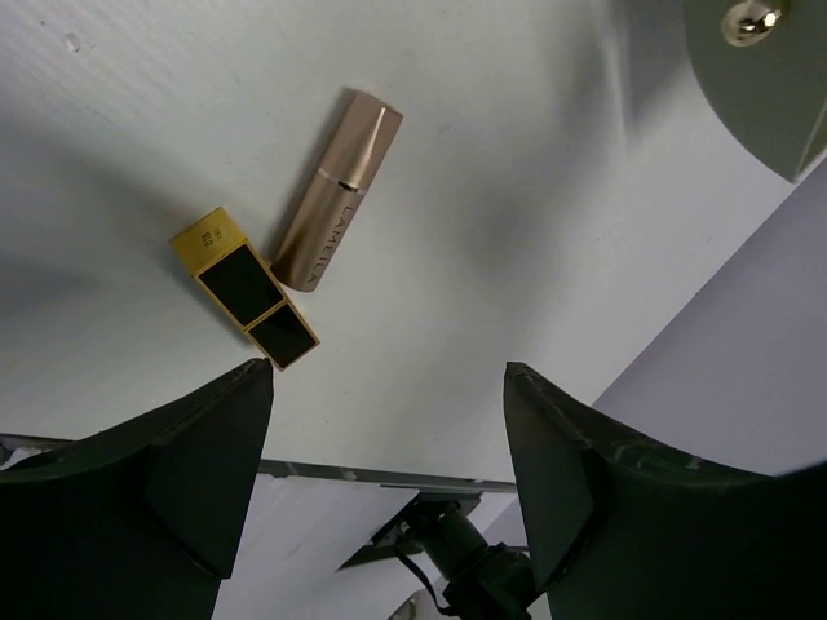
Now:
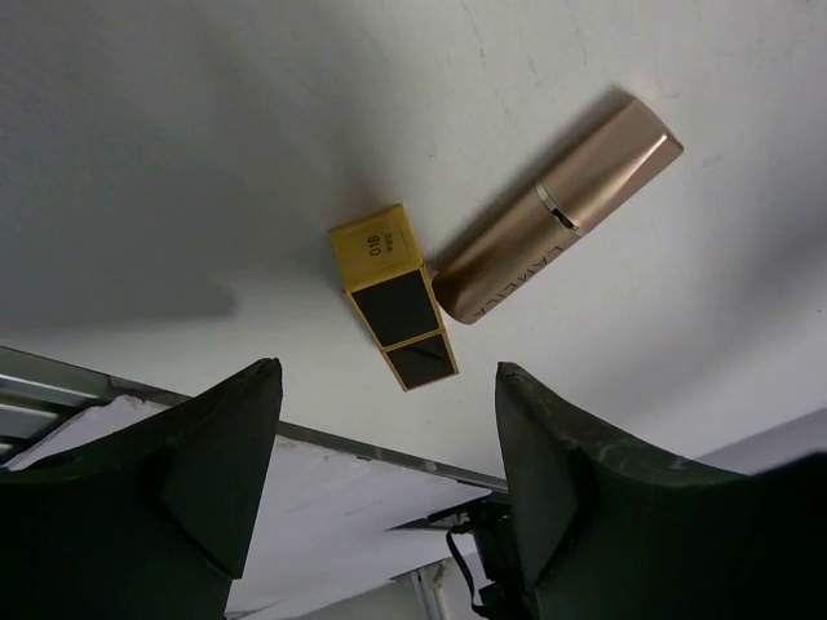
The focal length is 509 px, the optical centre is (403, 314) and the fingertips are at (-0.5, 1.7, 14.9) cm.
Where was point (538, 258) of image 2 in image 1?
[337, 220]
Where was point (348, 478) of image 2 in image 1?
[273, 504]
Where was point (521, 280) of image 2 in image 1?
[333, 242]
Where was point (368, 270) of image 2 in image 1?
[207, 256]
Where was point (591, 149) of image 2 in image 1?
[343, 131]
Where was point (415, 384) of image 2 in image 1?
[287, 362]
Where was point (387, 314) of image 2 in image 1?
[236, 292]
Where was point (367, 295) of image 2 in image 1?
[212, 275]
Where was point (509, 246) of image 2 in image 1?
[314, 218]
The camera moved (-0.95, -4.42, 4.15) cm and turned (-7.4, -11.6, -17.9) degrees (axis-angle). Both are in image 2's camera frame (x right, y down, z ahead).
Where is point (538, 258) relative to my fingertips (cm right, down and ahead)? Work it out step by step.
Match in image 1: (337, 220)
Lens distortion: small
Without the rotation = (337, 220) rotated by (7.4, 11.6, 17.9) degrees = (482, 151)
Disparity in y = 151 − 258 = -107 px
Pixels from centre = 151 − 314 = -163 px
Depth = (focal length × move down − pixels from centre × move ahead) / disparity = (509 × (-4.42) − (-163) × 4.15) / (-107) = (-2249.78 − (-676.45)) / (-107) = -1573.33 / (-107) = 14.7 cm
Right of the camera = (x − centre x) × depth / focal length = (538 − 403) × 14.7 / 509 = 3.9 cm
Down from the camera = (y − centre y) × depth / focal length = (258 − 314) × 14.7 / 509 = -1.6 cm
Offset = (right, down, depth) − fingertips = (3.9, -1.6, 14.7) − (-0.5, 1.7, 14.9) = (4.4, -3.3, -0.2) cm
Between the fingers? no
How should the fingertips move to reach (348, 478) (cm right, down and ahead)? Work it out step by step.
Match in image 1: (273, 504)
Lens distortion: small
Without the rotation = (273, 504) rotated by (7.4, 11.6, 17.9) degrees = (342, 398)
Disparity in y = 398 − 478 = -80 px
Pixels from centre = 398 − 314 = 84 px
Depth = (focal length × move down − pixels from centre × move ahead) / disparity = (509 × (-4.42) − 84 × 4.15) / (-80) = (-2249.78 − 348.6) / (-80) = -2598.38 / (-80) = 32.5 cm
Right of the camera = (x − centre x) × depth / focal length = (348 − 403) × 32.5 / 509 = -3.5 cm
Down from the camera = (y − centre y) × depth / focal length = (478 − 314) × 32.5 / 509 = 10.5 cm
Offset = (right, down, depth) − fingertips = (-3.5, 10.5, 32.5) − (-0.5, 1.7, 14.9) = (-3.0, 8.8, 17.6) cm
Between the fingers? no
